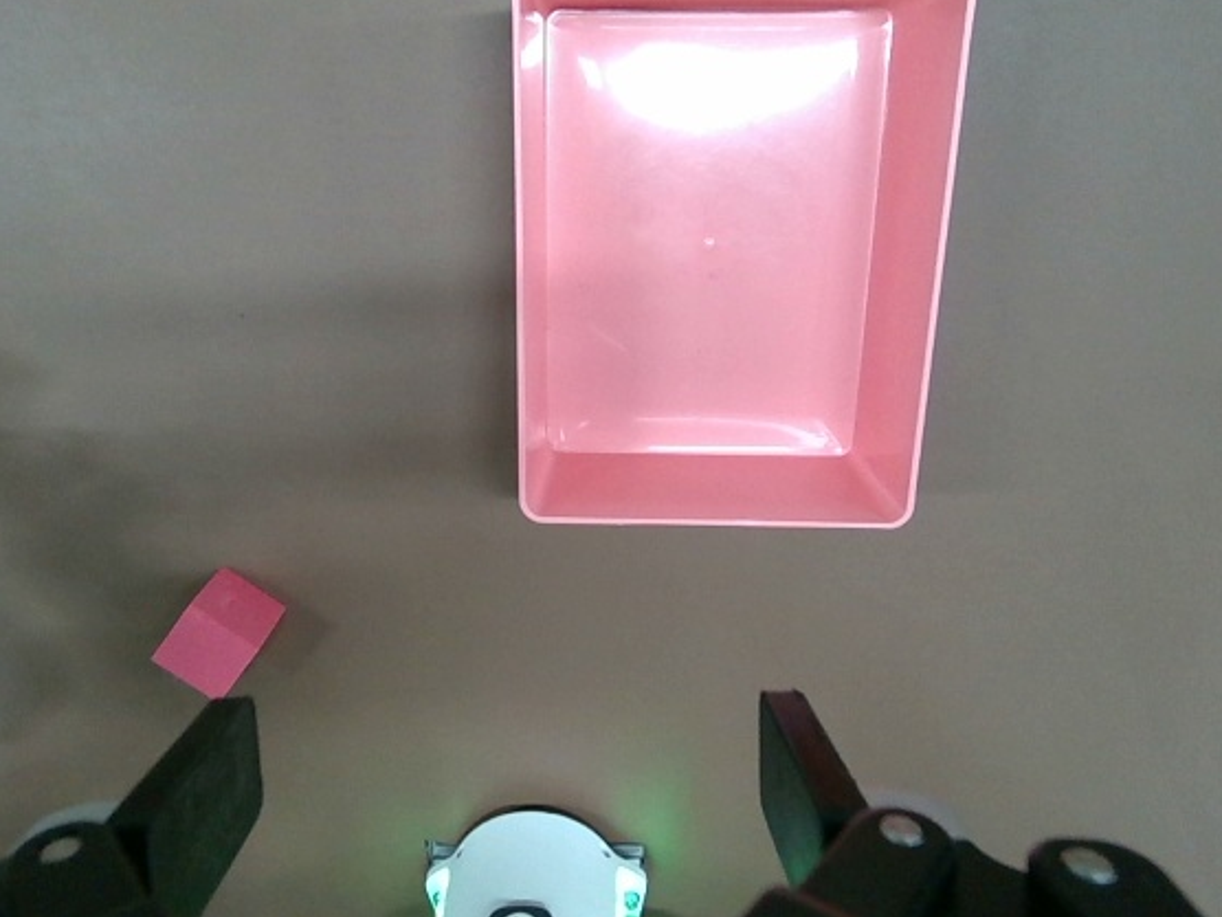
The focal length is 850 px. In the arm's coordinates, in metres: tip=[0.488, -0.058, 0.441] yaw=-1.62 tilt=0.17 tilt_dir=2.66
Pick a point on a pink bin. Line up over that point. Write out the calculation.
Pink bin: at (935, 238)
Going straight down, the gripper lands at: (590, 308)
Error right in the image ≈ 0.198 m
Error up in the image ≈ 0.056 m
Image right, in the arm's axes = (cos(yaw), sin(yaw)) = (cos(-1.62), sin(-1.62)) = (-0.049, -0.999)
Image up, in the arm's axes = (-sin(yaw), cos(yaw)) = (0.999, -0.049)
Move = error right * image right + error up * image up = 0.198 * (-0.049, -0.999) + 0.056 * (0.999, -0.049) = (0.046, -0.201) m
Goal = tip + move = (0.488, -0.058) + (0.046, -0.201) = (0.534, -0.259) m
Distance to move = sqrt(0.046^2 + (-0.201)^2) = 0.206 m
Lined up before the move (within 0.02 m)? 0.206 >= 0.02, so no
